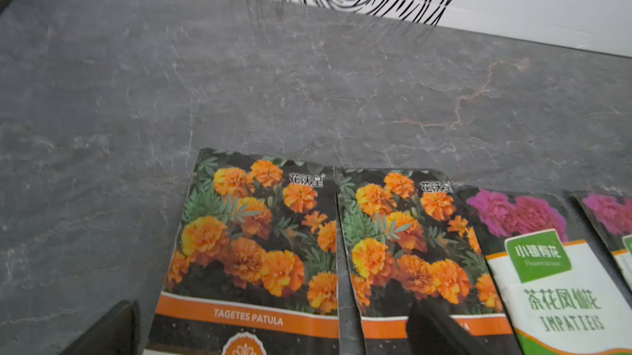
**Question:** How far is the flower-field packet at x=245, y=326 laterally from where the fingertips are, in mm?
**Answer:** left: 16 mm

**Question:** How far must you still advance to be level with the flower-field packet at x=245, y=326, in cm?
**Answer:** ~4.7 cm

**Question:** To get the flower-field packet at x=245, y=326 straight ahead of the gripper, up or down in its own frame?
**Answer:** down

